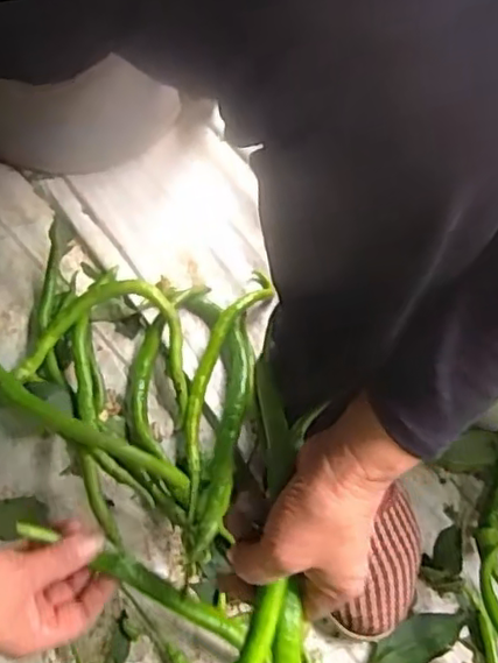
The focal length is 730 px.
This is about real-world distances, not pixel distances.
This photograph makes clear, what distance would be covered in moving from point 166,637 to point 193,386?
203 mm

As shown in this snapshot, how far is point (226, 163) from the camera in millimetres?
748

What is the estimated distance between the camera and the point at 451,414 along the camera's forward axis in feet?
1.187

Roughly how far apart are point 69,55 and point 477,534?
449 mm

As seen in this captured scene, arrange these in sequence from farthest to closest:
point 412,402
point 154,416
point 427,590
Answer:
1. point 154,416
2. point 427,590
3. point 412,402

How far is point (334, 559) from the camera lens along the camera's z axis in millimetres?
383

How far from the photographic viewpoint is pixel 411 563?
54.9 cm

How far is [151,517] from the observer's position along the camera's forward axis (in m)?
0.575

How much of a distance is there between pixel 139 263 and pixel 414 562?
35.4 centimetres

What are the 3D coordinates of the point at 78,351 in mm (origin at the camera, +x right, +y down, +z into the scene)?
(-146, 19, 615)

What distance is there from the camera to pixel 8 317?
0.651 m

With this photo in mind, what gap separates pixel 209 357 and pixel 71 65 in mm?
270

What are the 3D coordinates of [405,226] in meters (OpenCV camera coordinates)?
(0.065, -0.043, 0.315)

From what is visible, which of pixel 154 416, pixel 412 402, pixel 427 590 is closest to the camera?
pixel 412 402

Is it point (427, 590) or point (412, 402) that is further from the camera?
point (427, 590)

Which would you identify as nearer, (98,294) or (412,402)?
(412,402)

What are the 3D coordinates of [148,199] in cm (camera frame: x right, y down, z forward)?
(-10.0, -12.7, 72.0)

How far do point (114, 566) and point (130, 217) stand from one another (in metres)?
0.354

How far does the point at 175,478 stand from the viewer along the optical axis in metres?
0.567

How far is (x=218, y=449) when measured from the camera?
58.4 centimetres

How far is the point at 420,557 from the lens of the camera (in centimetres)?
55.8
